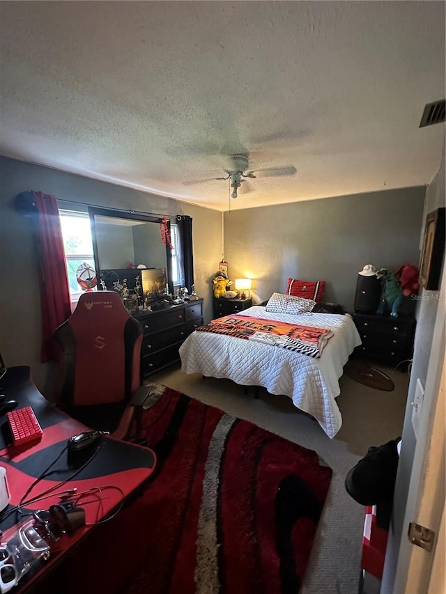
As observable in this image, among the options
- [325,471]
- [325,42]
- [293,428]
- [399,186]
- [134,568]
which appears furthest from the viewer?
[399,186]

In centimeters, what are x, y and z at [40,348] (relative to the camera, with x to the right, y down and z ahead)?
(-175, 49, 228)

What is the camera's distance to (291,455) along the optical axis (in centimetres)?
174

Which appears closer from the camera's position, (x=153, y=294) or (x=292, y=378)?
(x=292, y=378)

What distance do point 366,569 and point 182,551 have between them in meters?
0.84

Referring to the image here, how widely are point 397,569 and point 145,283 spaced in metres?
3.08

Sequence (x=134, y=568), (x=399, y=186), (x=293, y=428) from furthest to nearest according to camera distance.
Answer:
(x=399, y=186) → (x=293, y=428) → (x=134, y=568)

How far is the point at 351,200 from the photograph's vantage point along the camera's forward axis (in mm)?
3439

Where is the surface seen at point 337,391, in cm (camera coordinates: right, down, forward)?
(99, 82, 206)

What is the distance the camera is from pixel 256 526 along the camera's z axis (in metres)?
1.30

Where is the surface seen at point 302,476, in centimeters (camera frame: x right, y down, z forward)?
(53, 120, 159)

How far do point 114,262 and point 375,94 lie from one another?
8.99 feet

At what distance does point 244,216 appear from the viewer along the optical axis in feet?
14.3

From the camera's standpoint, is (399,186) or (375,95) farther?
(399,186)

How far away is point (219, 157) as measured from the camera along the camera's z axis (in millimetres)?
2037

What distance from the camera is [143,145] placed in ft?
5.89

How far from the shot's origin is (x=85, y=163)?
2172 millimetres

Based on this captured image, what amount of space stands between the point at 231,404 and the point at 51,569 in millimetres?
1860

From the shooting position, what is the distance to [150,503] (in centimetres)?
143

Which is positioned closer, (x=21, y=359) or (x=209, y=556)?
(x=209, y=556)

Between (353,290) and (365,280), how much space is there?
15.5 inches

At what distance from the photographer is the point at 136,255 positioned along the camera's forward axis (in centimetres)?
312

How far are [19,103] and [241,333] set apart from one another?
2.31 meters
